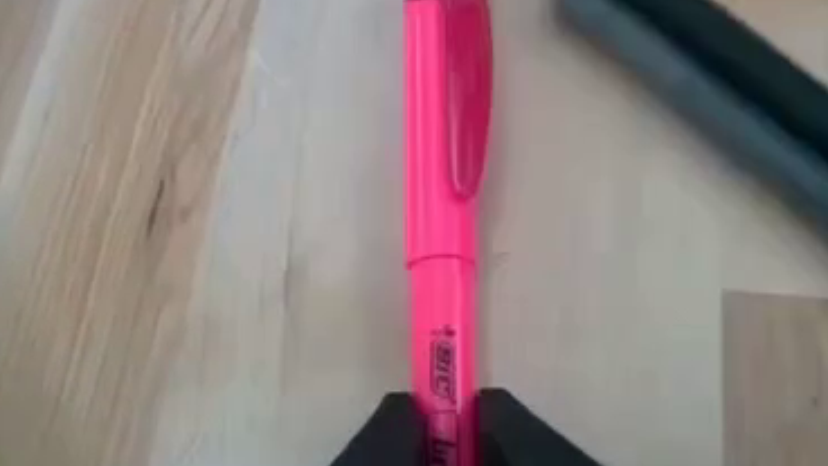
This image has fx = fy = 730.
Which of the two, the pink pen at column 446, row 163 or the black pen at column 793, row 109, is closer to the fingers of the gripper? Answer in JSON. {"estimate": "pink pen"}
